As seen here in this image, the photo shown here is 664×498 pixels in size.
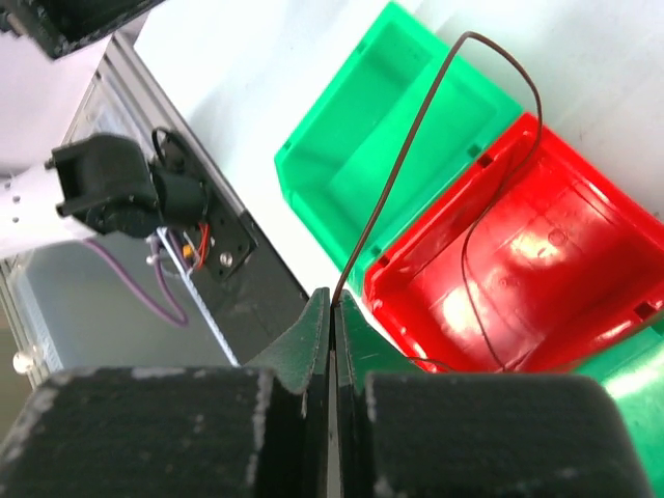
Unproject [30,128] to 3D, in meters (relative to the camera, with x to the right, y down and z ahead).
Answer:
(-0.467, -0.189, 0.612)

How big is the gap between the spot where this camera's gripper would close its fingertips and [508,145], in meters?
0.148

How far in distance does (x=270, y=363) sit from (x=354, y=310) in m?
0.042

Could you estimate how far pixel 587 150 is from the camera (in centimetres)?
27.5

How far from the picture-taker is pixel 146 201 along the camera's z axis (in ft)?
1.220

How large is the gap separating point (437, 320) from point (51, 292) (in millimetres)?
680

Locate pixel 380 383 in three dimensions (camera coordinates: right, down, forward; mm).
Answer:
(4, 11, 34)

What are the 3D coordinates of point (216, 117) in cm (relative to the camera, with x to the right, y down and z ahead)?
(-14.0, -15.5, 46.9)

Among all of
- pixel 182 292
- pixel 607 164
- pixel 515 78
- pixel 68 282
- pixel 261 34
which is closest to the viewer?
pixel 607 164

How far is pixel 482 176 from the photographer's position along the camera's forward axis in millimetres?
239

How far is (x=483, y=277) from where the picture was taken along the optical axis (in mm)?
309

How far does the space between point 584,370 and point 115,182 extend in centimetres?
37.1

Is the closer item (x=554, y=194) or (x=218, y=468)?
(x=218, y=468)

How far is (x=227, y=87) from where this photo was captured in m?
0.459

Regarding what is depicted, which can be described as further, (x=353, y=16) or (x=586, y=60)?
(x=353, y=16)

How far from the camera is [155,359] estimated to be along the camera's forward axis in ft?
1.756

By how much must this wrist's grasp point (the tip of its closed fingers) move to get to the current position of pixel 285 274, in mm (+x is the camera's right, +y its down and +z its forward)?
(-51, 6, 265)

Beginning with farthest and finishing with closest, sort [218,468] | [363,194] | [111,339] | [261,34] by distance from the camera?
[111,339], [261,34], [363,194], [218,468]

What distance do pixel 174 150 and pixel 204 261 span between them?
14.3cm

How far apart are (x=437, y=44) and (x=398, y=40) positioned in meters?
0.044

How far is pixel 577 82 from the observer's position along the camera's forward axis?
0.911ft

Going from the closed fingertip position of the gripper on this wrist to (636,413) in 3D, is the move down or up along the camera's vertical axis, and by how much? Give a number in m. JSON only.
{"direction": "down", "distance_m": 0.088}

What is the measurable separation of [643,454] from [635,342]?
0.378 feet

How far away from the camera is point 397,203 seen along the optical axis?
0.347m

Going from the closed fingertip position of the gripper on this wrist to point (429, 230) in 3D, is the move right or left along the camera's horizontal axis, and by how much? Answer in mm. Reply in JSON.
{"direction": "right", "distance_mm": 60}

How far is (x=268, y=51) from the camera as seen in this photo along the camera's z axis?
16.75 inches
